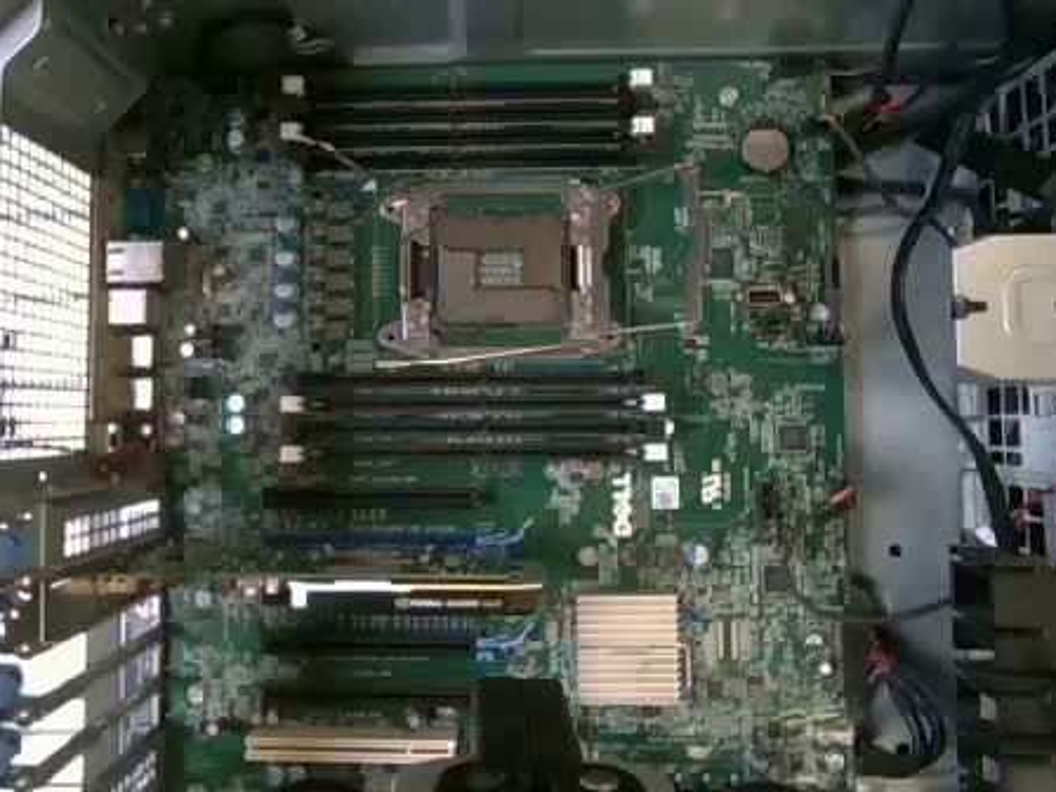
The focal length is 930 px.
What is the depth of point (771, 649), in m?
0.373
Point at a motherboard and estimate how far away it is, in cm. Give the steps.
Location: (498, 408)
Opposite edges: (158, 447), (841, 421)
Apparent span = √((841 − 158)² + (447 − 421)²) = 683 px
True span ≈ 28.7 cm
Distance = focal length × true span / apparent span = 930 × 28.7 / 683 = 39.1 cm
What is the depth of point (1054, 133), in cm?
33.9
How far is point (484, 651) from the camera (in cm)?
38.3
